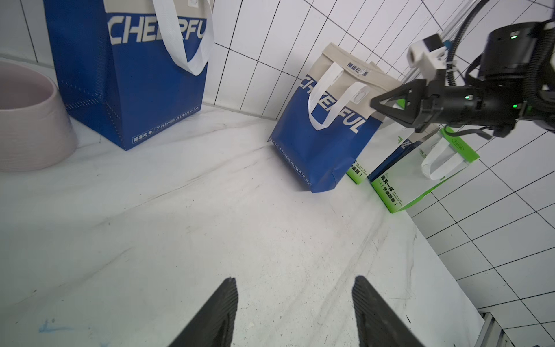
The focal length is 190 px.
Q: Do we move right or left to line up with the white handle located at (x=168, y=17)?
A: Left
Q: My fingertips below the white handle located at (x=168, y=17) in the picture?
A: Yes
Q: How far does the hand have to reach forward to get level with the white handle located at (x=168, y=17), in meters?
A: 0.258 m
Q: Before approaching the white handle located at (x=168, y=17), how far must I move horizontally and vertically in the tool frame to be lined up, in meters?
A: Left 0.159 m / up 0.146 m
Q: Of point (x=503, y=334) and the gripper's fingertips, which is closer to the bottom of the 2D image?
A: Point (x=503, y=334)
